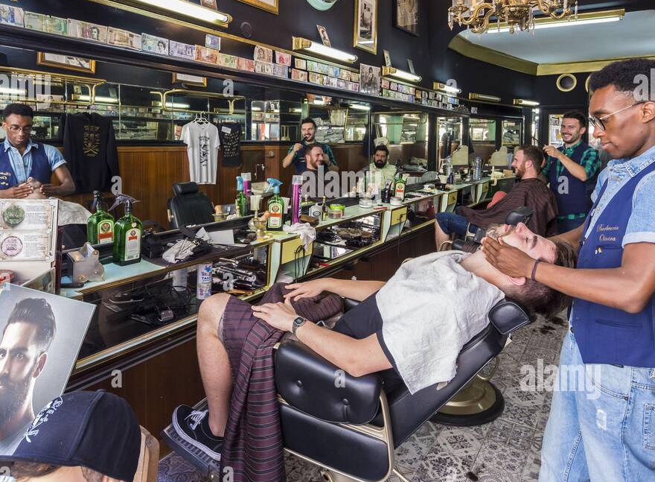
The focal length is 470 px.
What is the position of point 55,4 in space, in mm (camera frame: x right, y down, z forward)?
(-1177, -1024, 2023)

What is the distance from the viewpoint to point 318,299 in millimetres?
2170

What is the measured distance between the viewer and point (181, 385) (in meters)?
2.48

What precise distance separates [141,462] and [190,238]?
1616mm

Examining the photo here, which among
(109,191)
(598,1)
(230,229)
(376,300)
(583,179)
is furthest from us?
(598,1)

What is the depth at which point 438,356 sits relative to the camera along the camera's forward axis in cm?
153

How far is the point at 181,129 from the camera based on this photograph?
2.77 meters

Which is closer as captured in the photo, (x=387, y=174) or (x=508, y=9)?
(x=508, y=9)

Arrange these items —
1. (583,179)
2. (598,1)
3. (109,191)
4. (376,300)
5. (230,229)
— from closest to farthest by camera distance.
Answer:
(376,300) < (109,191) < (230,229) < (583,179) < (598,1)

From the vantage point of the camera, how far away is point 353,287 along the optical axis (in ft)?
7.11

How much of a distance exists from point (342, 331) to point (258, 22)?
2.41m

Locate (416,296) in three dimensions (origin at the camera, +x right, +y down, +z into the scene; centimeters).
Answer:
(31, 19, 161)

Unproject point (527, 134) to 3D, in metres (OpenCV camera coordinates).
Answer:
(4.96, -2.64, 11.37)

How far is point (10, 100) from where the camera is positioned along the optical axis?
6.31 ft

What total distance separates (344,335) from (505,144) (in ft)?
29.1

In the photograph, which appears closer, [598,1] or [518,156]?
[518,156]

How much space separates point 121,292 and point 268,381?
126cm

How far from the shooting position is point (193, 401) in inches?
102

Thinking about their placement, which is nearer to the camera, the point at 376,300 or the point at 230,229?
the point at 376,300

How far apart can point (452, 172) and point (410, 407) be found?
18.5ft

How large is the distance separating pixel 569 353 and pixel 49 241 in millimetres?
1850

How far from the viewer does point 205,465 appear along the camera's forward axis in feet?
6.18

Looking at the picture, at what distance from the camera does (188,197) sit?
2900 mm
